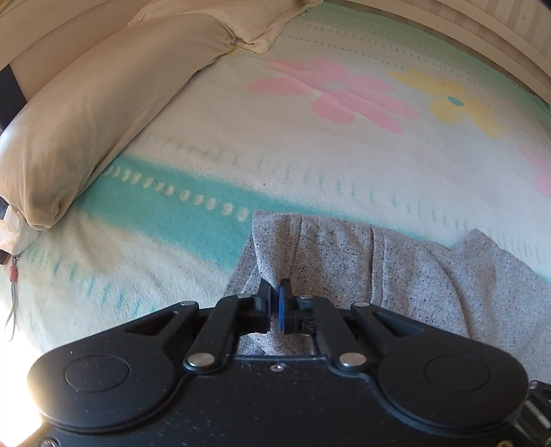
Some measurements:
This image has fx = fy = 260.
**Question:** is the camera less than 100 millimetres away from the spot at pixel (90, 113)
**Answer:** no

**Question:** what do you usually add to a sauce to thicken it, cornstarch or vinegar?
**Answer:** cornstarch

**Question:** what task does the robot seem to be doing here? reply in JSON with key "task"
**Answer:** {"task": "handling or folding a garment on a bed"}

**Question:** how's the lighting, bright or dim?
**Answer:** bright

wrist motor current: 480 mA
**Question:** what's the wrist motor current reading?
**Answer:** 480 mA

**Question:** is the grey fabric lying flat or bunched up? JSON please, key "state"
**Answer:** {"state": "bunched up"}

